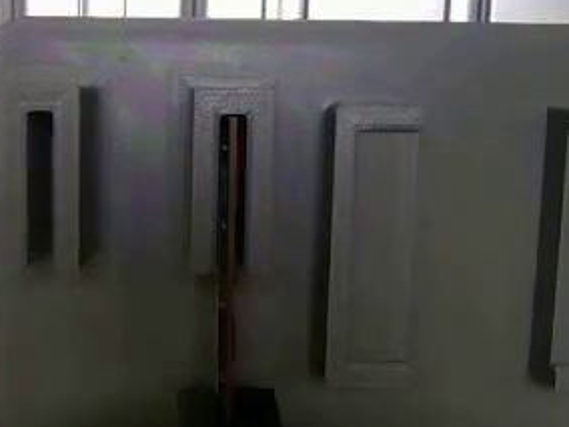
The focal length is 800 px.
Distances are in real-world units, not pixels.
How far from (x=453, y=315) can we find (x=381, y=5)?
0.223 feet

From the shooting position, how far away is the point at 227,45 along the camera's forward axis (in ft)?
0.530

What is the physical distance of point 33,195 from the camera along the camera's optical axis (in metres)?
0.146

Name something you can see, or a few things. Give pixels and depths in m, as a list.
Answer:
- memory stick (231, 245): 0.155 m

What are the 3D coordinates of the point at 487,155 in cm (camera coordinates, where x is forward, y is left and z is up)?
(17.1, -4.1, 1.2)

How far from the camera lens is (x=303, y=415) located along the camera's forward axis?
0.573 feet

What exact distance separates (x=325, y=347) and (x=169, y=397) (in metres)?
0.035

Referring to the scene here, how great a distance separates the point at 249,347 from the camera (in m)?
0.170

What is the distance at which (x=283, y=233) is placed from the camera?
16.7 cm

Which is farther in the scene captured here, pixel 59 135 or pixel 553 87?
pixel 553 87

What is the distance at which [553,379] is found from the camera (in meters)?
0.175

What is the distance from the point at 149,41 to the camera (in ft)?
0.523

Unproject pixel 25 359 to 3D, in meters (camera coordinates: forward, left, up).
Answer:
(0.166, 0.056, -0.032)

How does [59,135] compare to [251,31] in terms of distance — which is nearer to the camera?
[59,135]

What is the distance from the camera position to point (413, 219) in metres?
0.166

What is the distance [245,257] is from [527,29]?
74mm

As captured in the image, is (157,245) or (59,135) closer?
(59,135)

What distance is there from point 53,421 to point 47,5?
9.1 cm
